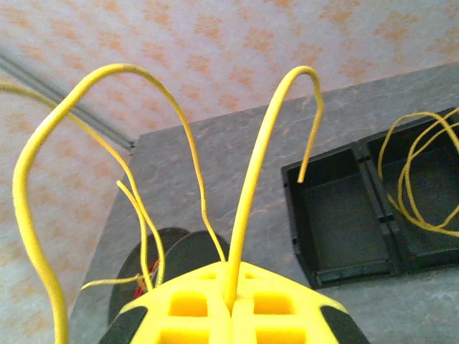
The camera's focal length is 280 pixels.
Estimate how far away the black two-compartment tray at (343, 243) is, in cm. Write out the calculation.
True size ≈ 17.8 cm
Opposite edges: (313, 157), (355, 279)
Size in pixels = √((355 - 313)² + (279 - 157)²) = 129 px
Depth = focal length · true size / size in pixels = 280 · 17.8 / 129 = 38.6 cm
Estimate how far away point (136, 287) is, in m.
0.38
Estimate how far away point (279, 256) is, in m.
0.47
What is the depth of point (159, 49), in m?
0.57
